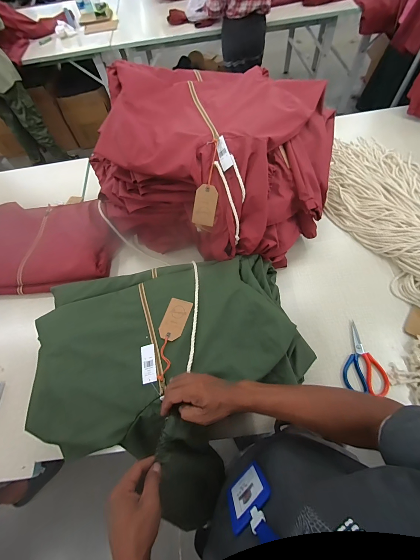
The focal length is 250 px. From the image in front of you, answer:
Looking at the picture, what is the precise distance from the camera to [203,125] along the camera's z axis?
66.0 centimetres

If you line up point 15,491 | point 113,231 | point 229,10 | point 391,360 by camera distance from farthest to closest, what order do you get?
point 229,10, point 15,491, point 113,231, point 391,360

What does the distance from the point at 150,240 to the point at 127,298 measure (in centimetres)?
26.4

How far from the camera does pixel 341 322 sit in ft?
2.310

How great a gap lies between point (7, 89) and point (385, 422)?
2.522 metres

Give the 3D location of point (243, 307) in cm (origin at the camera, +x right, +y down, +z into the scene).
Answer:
(7.8, 6.3, 57.9)

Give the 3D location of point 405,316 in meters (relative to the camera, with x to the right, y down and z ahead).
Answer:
(0.546, 0.101, 0.698)

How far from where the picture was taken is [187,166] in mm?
615

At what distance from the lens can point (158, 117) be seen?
0.680 meters

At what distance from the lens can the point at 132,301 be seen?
62.9 centimetres

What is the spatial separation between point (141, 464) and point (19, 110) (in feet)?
7.757

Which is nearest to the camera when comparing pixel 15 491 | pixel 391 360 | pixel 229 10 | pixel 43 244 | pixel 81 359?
pixel 81 359

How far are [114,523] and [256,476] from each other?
207 millimetres

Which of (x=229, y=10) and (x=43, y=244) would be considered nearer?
(x=43, y=244)

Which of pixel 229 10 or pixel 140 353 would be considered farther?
pixel 229 10

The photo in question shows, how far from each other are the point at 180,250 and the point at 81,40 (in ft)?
7.022

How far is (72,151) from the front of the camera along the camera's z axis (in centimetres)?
226.1

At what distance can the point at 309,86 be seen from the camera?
718mm

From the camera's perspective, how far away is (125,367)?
1.821 feet

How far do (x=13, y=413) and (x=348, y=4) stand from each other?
294.3 centimetres

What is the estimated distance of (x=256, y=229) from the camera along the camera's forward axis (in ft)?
2.109

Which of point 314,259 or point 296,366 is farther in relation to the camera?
point 314,259

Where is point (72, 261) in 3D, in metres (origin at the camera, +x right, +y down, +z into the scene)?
(-0.423, -0.056, 0.771)
